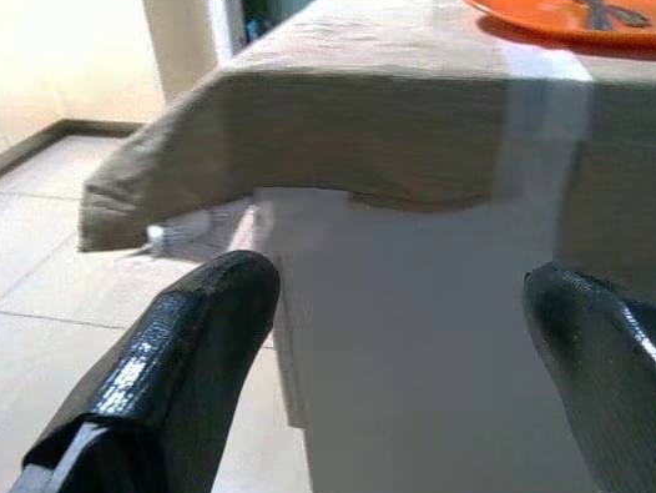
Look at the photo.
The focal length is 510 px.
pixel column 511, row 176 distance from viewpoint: 318 mm
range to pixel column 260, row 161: 346 mm
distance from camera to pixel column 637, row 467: 67 mm
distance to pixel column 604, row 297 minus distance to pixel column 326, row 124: -241 mm
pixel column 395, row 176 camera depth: 329 mm
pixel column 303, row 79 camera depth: 304 mm
